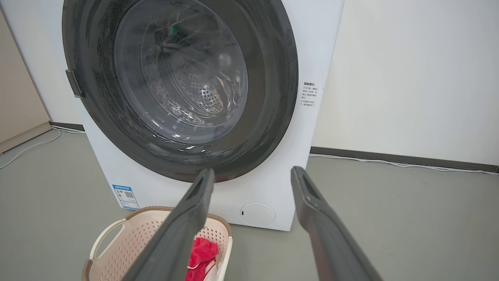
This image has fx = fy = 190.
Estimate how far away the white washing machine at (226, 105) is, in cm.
43.2
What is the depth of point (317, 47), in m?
0.354
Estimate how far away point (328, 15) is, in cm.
32.5
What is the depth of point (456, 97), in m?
0.819
